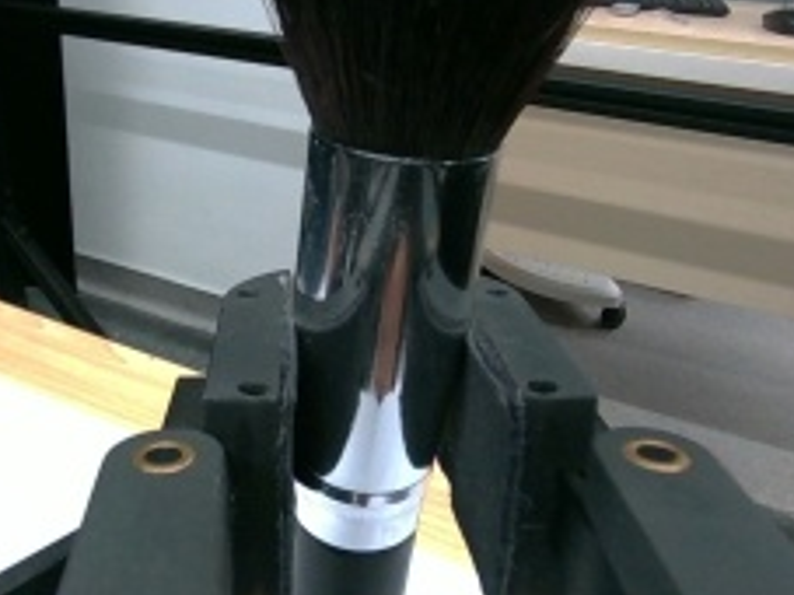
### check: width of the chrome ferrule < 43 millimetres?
yes

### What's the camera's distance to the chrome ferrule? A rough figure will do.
77 millimetres

